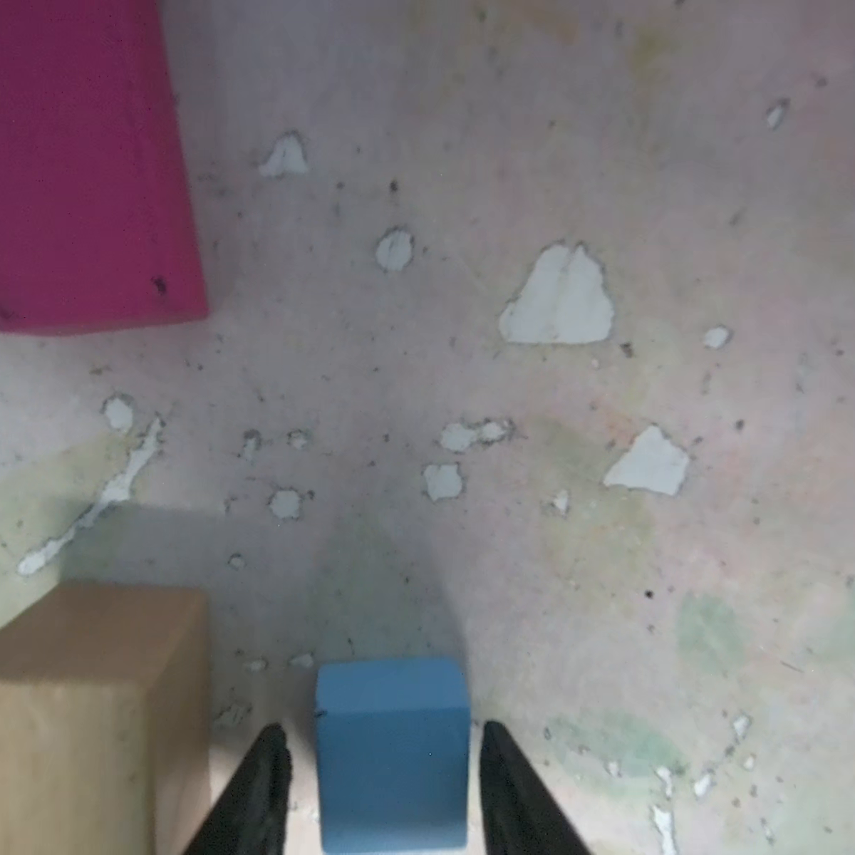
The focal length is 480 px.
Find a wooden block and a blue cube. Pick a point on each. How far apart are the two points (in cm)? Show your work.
Wooden block: at (71, 705), depth ≈ 6.8 cm
Blue cube: at (394, 719), depth ≈ 8.4 cm
Offset in the image plane ≈ 4.7 cm
Depth offset = 8.4 - 6.8 = 1.6 cm
Distance = √(offset in the image plane² + depth offset²) = √(4.7² + 1.6²) = 5.0 cm
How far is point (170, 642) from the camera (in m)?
0.078
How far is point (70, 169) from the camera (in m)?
0.067
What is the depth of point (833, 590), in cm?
10.1
